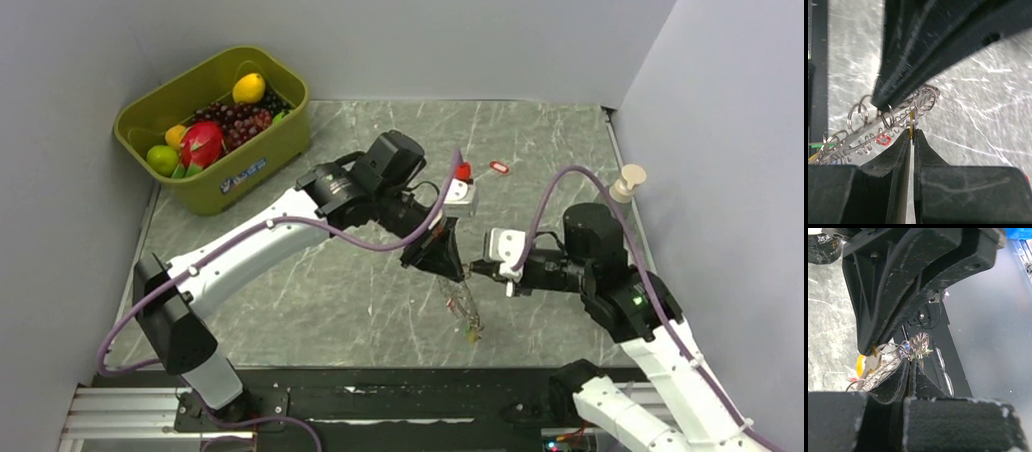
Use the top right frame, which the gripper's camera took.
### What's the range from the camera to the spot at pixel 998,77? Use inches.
~22.1 in

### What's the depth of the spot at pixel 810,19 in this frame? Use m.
~0.397 m

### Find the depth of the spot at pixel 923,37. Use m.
~0.084 m

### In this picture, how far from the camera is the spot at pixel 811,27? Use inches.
~15.5 in

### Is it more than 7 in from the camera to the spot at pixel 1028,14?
no

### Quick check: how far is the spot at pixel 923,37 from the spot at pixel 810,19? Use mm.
~432 mm

